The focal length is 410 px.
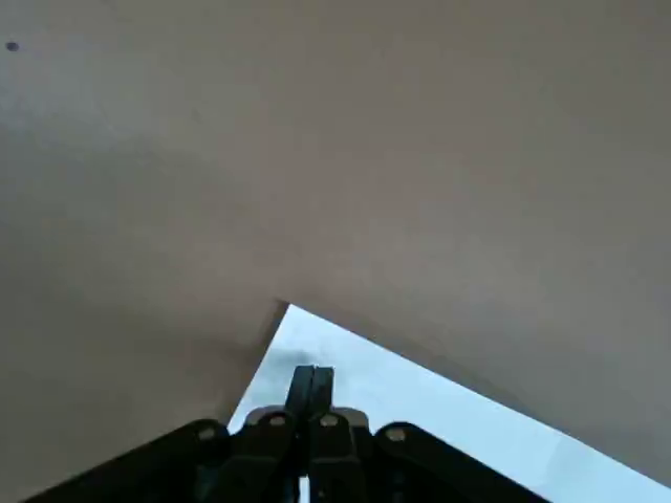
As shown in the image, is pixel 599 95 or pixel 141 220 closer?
pixel 141 220

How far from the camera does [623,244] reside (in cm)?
18.6

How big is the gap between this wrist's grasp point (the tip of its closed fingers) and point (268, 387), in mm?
21

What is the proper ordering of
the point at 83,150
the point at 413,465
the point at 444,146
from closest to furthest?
the point at 413,465 → the point at 83,150 → the point at 444,146

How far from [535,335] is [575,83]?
0.11 m

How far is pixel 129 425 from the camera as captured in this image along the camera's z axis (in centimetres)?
15.6

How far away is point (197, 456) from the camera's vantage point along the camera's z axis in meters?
0.10

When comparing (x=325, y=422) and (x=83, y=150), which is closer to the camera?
(x=325, y=422)

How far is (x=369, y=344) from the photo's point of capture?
0.17 meters

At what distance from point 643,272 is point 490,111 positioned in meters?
0.11

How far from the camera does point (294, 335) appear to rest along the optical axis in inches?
6.48

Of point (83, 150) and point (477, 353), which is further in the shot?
point (477, 353)

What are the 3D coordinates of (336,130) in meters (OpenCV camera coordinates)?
(-0.001, -0.051, 0.163)

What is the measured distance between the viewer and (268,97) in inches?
6.25

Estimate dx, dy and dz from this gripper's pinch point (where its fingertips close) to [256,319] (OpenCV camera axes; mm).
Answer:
(-24, -26, 6)

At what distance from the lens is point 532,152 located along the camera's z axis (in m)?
0.18

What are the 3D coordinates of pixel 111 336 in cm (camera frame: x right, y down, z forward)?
(-8.6, 3.0, 15.4)

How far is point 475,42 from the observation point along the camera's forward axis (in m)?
0.17

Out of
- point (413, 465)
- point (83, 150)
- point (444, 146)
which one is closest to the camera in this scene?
point (413, 465)

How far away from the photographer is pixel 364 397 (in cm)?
17.0

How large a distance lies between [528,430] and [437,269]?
0.09 metres

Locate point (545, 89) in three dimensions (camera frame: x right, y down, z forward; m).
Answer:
(0.091, -0.073, 0.176)

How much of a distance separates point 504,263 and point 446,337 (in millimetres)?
42

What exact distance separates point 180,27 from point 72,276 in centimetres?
10.2

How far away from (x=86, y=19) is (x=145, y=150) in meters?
0.05

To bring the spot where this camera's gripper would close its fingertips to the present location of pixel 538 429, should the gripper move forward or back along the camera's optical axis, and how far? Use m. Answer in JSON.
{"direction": "forward", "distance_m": 0.028}

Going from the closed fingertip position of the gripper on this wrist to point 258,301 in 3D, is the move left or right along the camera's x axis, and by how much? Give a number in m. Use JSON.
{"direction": "left", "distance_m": 0.023}
